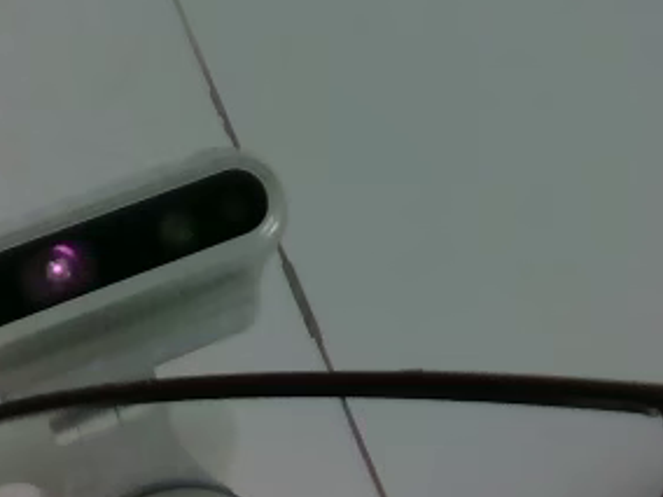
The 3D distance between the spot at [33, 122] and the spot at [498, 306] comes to 271 millimeters.
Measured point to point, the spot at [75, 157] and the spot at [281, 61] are 118 millimeters apart.
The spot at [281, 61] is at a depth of 741 millimeters.
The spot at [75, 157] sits 731 millimeters from the camera.
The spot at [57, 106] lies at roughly 725 millimeters from the camera.
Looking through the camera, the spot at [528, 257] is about 784 millimeters away.
